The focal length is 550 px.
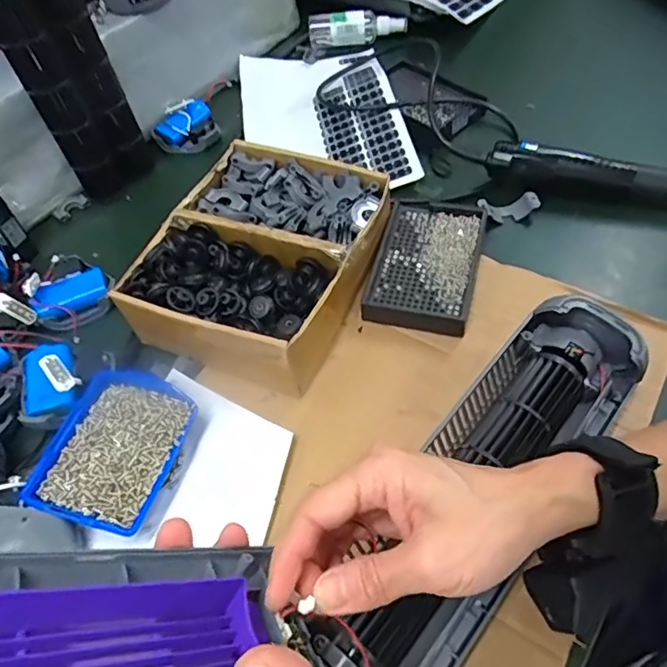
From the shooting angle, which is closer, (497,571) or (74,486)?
(497,571)

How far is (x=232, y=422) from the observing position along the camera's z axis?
43.0 centimetres

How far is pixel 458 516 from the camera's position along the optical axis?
9.45 inches

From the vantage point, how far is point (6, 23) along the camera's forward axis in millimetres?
468

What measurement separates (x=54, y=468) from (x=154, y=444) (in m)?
0.069

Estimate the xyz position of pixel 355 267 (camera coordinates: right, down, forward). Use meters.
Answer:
(0.020, -0.059, 0.489)

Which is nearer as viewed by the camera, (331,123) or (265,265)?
(265,265)

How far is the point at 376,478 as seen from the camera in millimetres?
247

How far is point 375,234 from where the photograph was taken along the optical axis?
50.7cm

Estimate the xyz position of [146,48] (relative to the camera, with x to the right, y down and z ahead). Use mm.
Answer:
(-213, -325, 626)

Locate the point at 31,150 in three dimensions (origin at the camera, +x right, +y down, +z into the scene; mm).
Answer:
(-315, -191, 572)

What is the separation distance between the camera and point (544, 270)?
48.8 cm

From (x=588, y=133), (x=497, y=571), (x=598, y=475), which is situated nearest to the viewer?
(x=497, y=571)

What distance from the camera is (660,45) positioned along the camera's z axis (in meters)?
0.750

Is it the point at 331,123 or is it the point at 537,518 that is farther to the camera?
the point at 331,123

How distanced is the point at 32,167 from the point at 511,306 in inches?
19.92

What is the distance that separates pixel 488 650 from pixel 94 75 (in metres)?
0.583

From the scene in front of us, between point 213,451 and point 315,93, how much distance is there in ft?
1.516

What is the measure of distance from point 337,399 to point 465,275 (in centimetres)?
15.6

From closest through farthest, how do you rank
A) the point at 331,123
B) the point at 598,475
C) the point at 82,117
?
the point at 598,475
the point at 82,117
the point at 331,123

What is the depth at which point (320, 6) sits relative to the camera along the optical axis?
2.519ft

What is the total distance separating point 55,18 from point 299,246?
294mm

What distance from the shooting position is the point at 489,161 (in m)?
0.543
